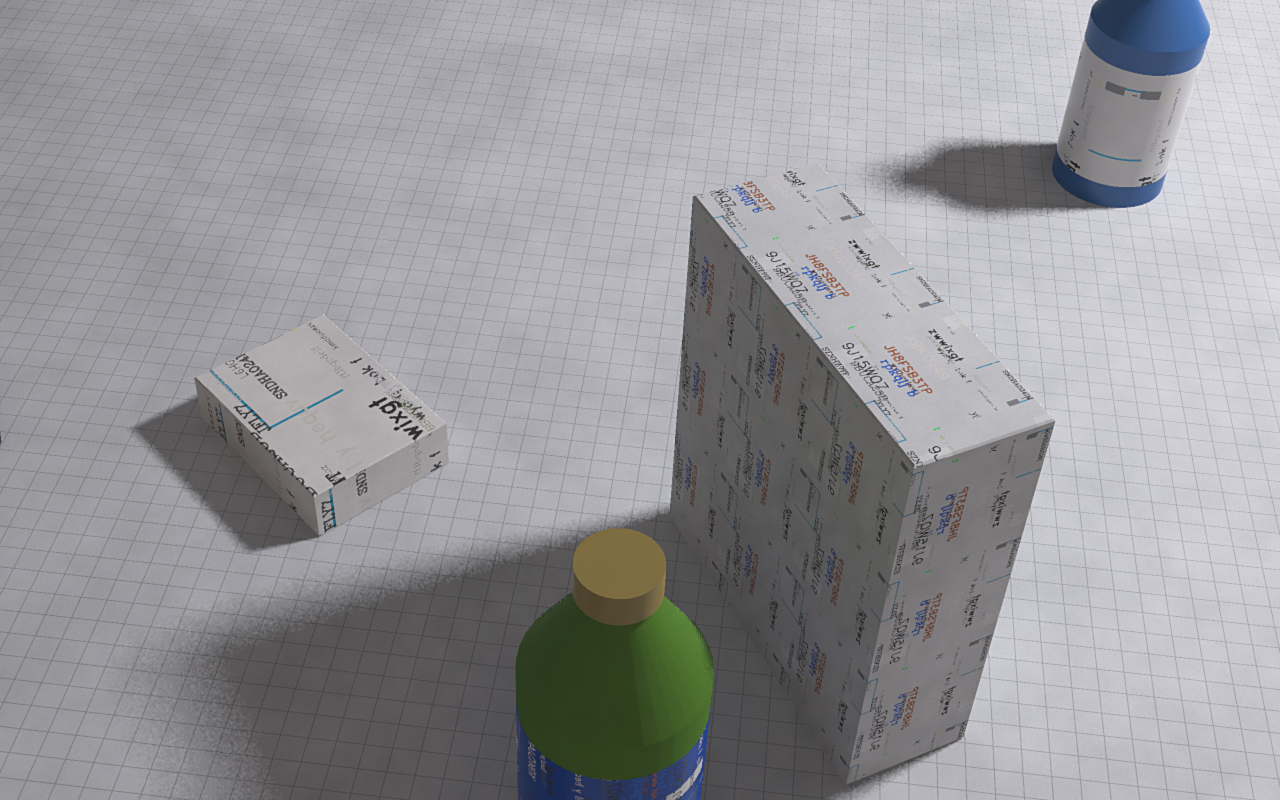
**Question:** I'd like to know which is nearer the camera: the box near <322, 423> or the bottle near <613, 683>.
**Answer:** The bottle

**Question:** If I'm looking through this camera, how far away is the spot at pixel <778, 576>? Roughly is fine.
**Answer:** 69 cm

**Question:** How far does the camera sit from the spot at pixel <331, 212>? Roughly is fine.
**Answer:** 95 cm

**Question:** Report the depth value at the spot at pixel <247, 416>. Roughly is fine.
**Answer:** 79 cm

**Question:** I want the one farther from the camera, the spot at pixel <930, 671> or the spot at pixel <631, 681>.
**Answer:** The spot at pixel <930, 671>

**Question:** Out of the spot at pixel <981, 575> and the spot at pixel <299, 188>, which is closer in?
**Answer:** The spot at pixel <981, 575>

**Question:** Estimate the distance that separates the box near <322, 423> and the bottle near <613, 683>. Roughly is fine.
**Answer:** 29 cm

